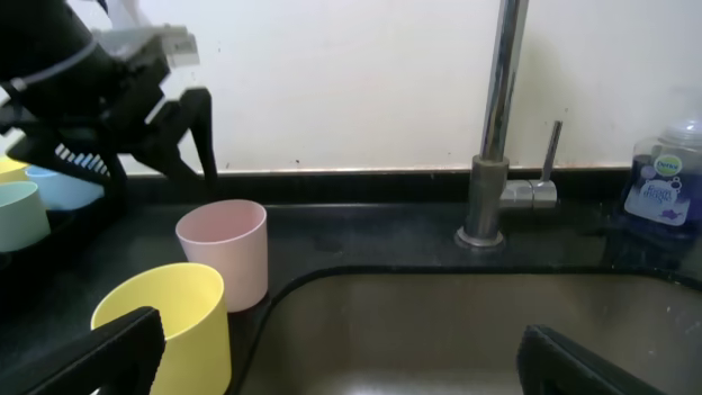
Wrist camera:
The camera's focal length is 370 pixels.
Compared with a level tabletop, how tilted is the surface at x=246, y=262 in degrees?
85
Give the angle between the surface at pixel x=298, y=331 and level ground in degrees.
82
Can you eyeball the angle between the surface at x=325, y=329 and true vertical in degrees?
10
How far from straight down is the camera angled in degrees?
63
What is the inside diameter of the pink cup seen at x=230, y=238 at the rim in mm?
66
